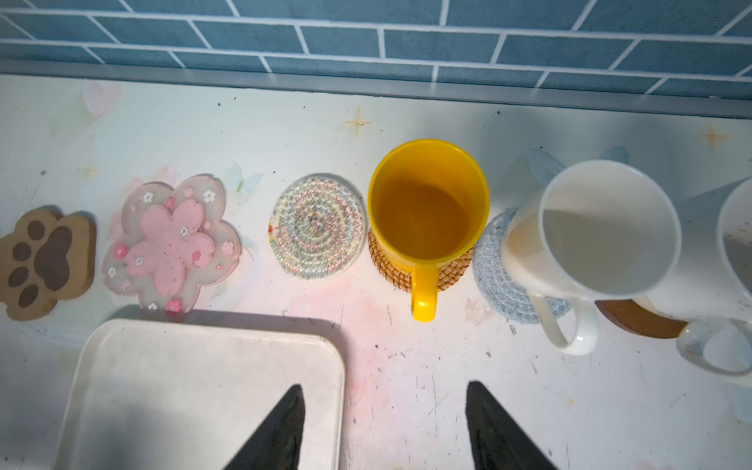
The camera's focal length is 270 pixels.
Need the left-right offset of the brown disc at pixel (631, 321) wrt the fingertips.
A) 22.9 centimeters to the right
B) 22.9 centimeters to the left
A
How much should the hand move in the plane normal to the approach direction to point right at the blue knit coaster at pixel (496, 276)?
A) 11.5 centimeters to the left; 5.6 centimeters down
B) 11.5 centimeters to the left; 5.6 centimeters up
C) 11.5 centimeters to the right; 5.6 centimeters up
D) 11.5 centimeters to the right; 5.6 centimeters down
D
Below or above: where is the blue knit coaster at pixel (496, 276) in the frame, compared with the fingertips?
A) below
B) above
B
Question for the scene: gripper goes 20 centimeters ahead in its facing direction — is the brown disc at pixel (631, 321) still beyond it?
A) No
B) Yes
A
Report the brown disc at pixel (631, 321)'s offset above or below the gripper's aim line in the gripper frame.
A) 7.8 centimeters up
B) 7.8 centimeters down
B
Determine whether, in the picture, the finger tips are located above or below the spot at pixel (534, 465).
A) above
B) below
A
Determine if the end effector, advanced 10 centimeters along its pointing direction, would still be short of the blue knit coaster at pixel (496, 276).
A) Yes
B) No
A
